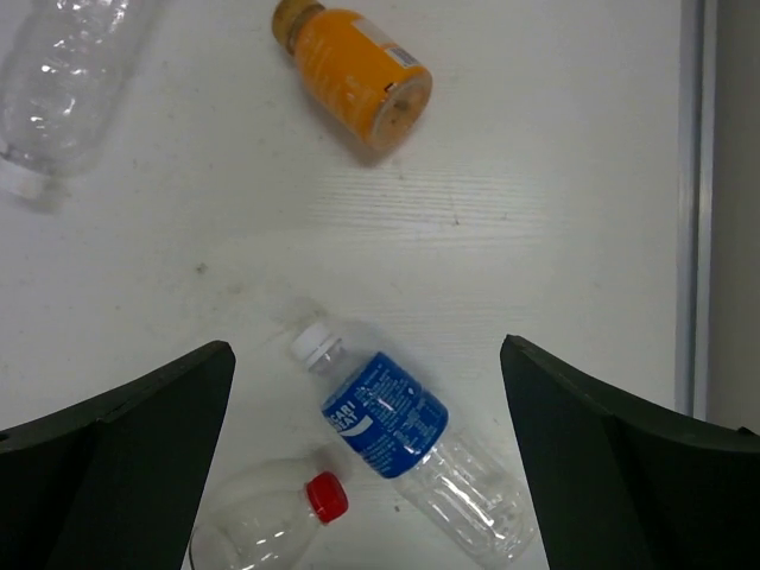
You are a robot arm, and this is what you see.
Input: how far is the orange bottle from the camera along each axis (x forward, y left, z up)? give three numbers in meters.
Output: [0.293, 0.012, 0.133]
